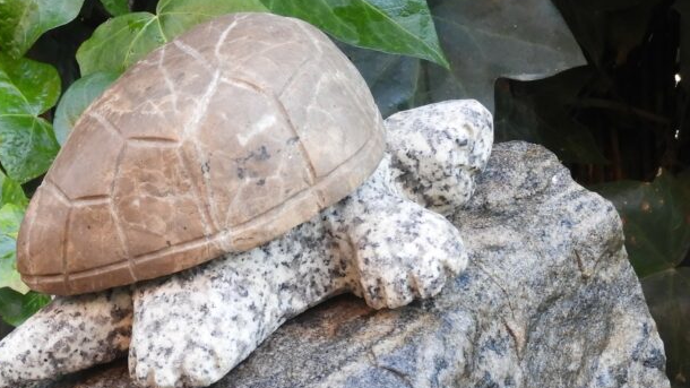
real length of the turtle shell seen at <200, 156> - 5.5 inches
